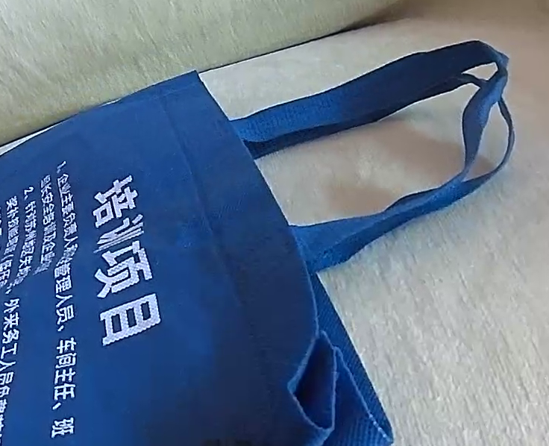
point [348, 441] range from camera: 14.0 centimetres
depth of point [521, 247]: 21.3 centimetres
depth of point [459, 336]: 18.4 centimetres
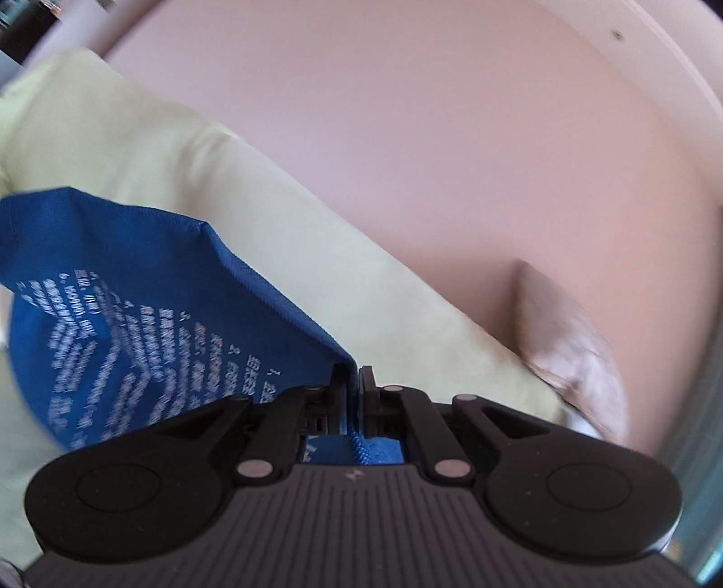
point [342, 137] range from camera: 70.6 centimetres
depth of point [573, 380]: 57.0 centimetres
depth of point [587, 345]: 61.0 centimetres
